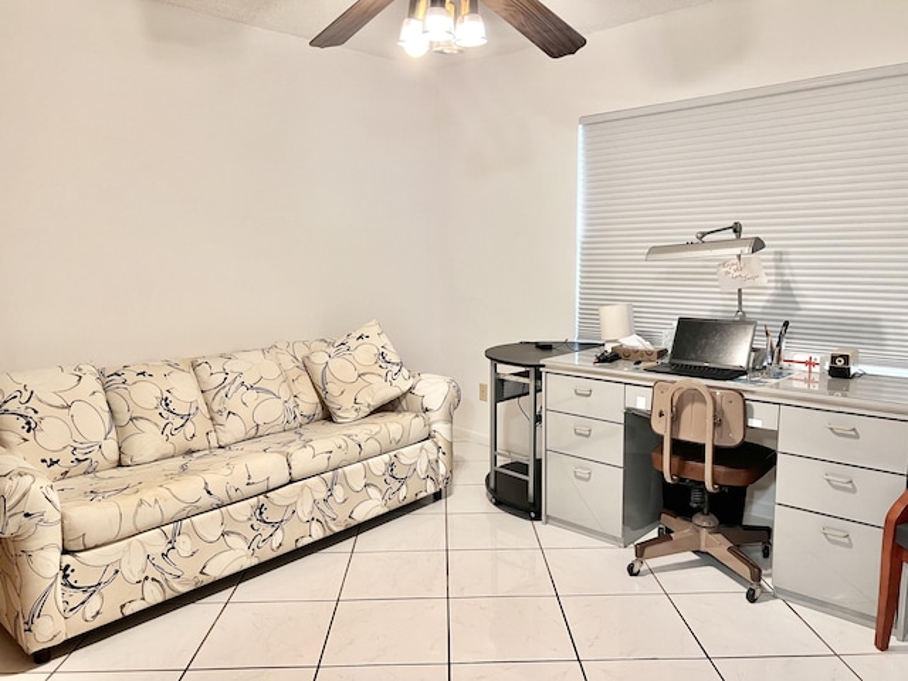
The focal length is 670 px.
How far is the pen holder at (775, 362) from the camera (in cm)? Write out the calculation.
Endpoints: (778, 341), (778, 379)
Physical size ≈ 15.9 cm
Apparent size = 379 − 341 = 38 px
Distance from the camera = focal length × physical size / apparent size = 670 × 15.9 / 38 = 280.3 cm
